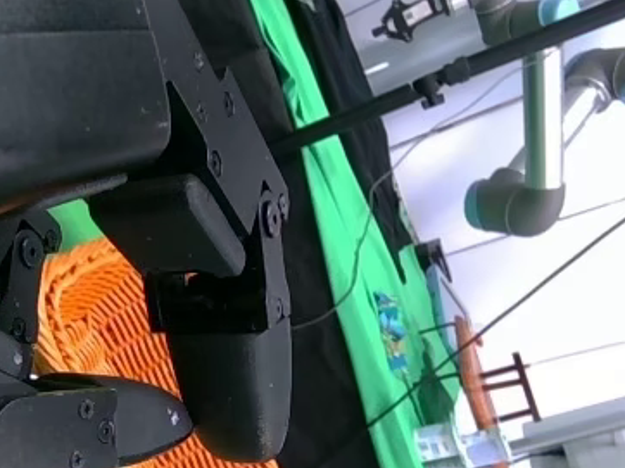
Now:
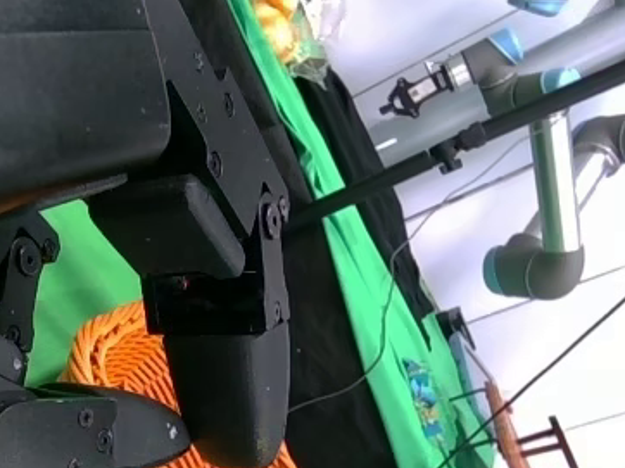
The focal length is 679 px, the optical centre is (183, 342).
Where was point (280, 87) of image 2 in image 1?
[266, 7]
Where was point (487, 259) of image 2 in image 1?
[469, 193]
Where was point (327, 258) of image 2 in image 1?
[304, 189]
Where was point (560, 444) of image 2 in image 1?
[520, 380]
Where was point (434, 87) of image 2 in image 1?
[429, 10]
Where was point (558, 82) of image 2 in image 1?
[556, 12]
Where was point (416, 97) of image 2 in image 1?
[411, 20]
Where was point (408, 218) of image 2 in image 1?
[393, 146]
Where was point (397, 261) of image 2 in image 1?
[378, 192]
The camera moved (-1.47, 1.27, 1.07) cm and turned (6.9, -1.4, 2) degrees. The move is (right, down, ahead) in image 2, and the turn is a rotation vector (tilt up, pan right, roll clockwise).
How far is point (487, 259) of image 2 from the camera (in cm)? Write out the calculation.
Match in image 1: (469, 193)
Lens distortion: small
Corrected for the turn = (469, 193) rotated by (-6.9, 1.4, -2) degrees = (479, 266)
Parallax in x = 479 - 487 = -8 px, too small to triangulate
Depth by eye ≈ 156.4 cm
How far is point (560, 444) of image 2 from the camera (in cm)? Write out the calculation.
Match in image 1: (520, 380)
Lens distortion: small
Corrected for the turn = (520, 380) rotated by (-6.9, 1.4, -2) degrees = (548, 452)
Parallax in x = 548 - 560 = -12 px
Pixels from centre = 548 - 183 = 365 px
Depth = (focal length · move right - pixels from centre · move ahead) / parallax = (679 · (-1.47) - 365 · 1.07) / (-12) = (-998.13 - 390.55) / (-12) = -1388.68 / (-12) = 115.7 cm
